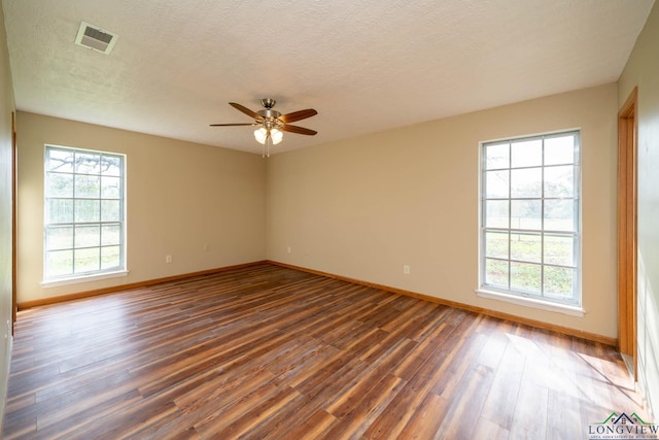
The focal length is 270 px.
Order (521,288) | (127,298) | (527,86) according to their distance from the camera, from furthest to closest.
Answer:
(127,298), (521,288), (527,86)

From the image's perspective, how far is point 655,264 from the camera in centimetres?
167

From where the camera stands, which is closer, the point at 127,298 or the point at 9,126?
the point at 9,126

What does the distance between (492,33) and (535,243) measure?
8.04 ft

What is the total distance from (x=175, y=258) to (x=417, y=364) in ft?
15.3

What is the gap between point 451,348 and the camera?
8.64ft

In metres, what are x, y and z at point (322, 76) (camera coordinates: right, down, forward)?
(-0.07, -1.41, 2.66)

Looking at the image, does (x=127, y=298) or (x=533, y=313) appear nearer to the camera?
(x=533, y=313)

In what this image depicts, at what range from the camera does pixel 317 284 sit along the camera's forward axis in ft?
15.8

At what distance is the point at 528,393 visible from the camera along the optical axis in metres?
2.02

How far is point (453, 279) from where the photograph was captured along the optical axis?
3.79 metres

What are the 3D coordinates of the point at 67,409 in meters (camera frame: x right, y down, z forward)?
(-1.76, 1.28, 1.82)

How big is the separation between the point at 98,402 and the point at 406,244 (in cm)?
383

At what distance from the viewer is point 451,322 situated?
325cm

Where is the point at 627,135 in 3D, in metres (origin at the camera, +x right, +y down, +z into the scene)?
(2.84, -0.80, 2.57)

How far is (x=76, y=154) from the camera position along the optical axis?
4.19 meters

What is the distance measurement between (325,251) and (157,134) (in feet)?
12.3

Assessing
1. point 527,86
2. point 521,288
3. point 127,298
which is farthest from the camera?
point 127,298

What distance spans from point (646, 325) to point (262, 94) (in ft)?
12.5

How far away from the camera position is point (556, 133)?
10.2 ft

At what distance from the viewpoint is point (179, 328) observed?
10.0 feet

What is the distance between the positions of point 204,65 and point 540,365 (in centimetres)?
401

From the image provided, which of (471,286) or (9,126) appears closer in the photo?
(9,126)
